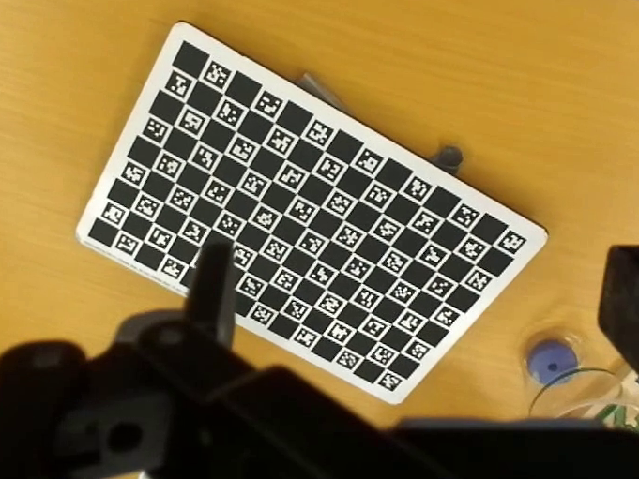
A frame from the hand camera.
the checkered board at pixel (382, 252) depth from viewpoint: 51.5 cm.
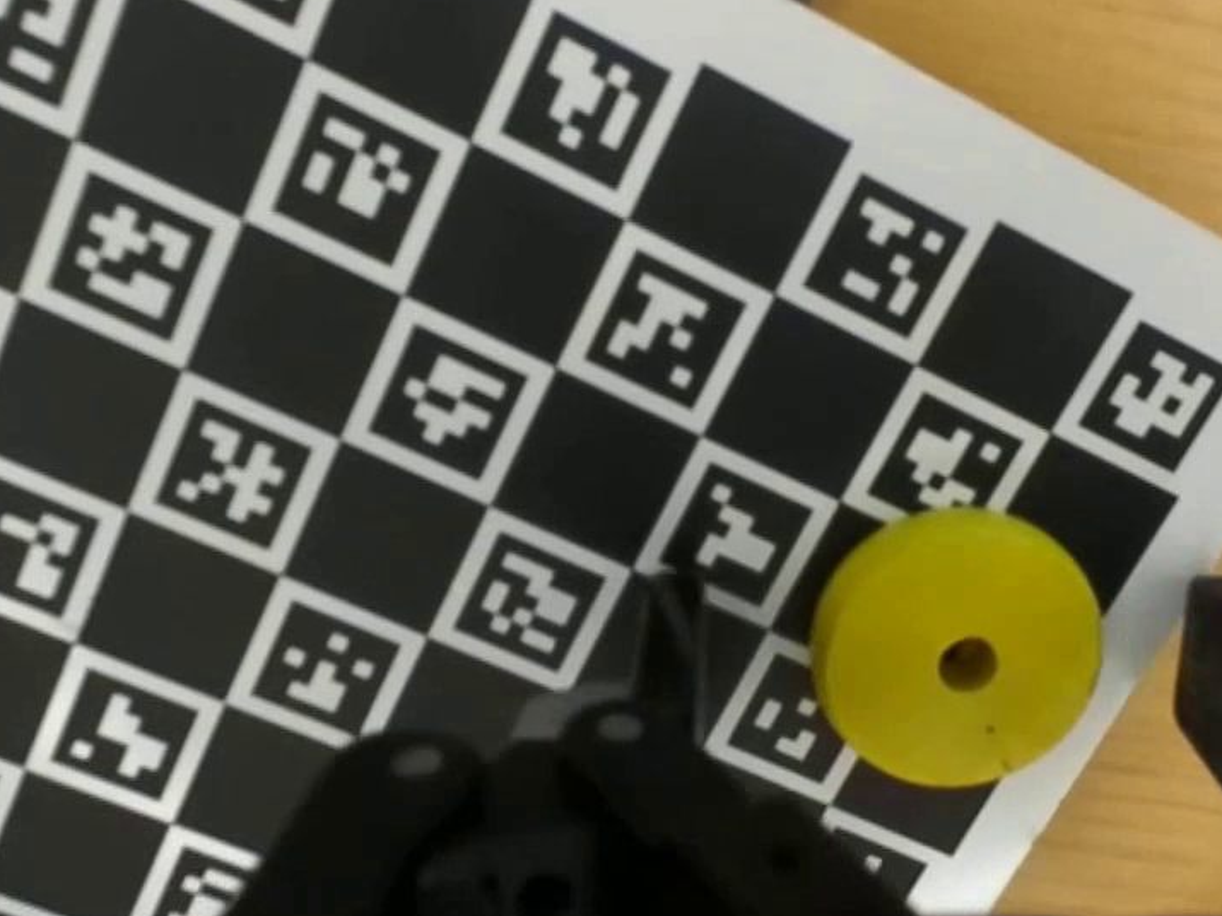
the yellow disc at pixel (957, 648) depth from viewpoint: 16.7 cm.
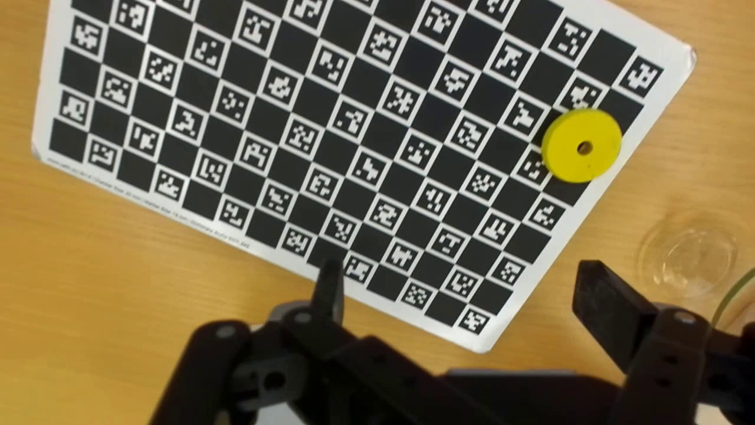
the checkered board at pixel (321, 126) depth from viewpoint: 23.3 cm.
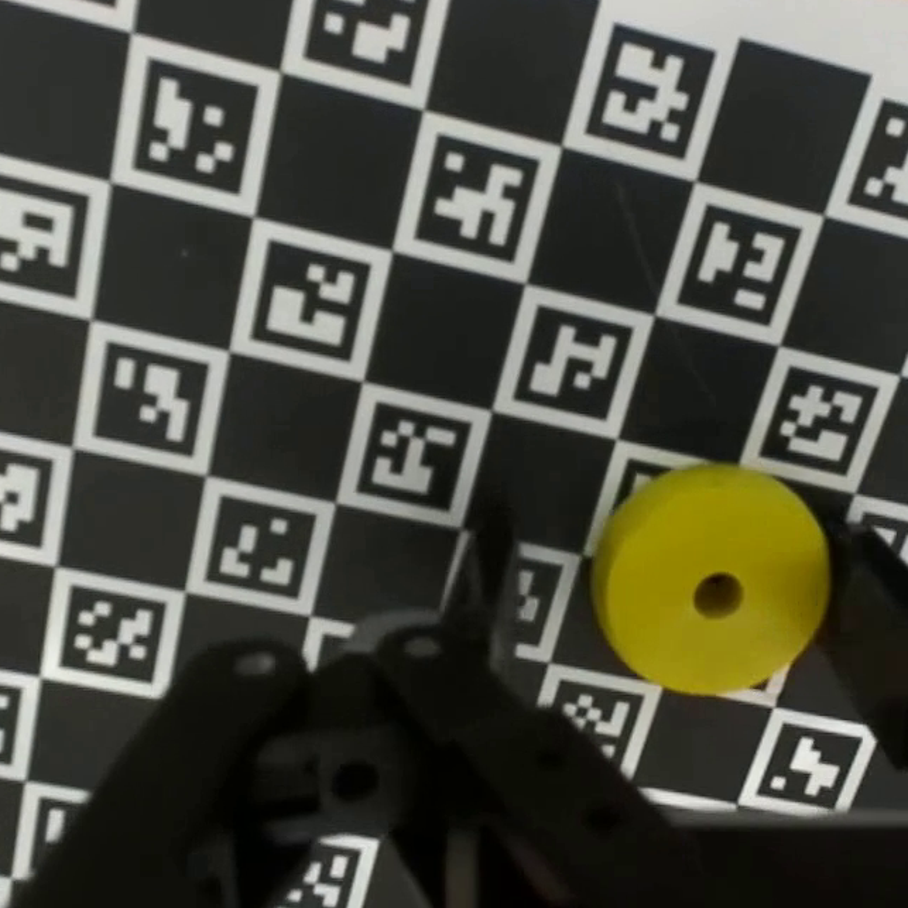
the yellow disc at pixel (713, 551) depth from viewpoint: 15.8 cm.
